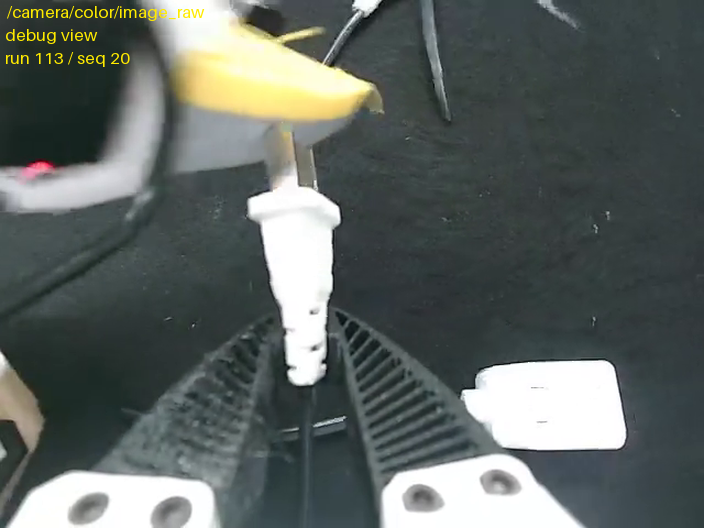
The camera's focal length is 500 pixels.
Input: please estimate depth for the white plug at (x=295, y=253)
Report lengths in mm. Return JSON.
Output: {"result_mm": 111}
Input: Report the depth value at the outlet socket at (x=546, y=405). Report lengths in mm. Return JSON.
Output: {"result_mm": 186}
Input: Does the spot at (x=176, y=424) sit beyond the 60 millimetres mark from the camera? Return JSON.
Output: {"result": true}
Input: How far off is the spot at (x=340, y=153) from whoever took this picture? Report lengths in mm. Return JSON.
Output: {"result_mm": 235}
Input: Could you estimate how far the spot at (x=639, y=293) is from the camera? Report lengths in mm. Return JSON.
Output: {"result_mm": 223}
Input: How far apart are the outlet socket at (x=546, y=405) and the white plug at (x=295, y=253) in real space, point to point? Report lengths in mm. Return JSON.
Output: {"result_mm": 126}
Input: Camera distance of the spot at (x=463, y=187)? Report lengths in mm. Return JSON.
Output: {"result_mm": 235}
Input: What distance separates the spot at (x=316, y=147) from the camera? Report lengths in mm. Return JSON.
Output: {"result_mm": 235}
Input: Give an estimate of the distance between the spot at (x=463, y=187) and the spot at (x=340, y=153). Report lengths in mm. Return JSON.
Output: {"result_mm": 60}
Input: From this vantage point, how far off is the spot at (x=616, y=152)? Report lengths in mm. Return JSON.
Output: {"result_mm": 249}
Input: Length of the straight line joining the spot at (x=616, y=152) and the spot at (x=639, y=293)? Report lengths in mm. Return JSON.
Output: {"result_mm": 73}
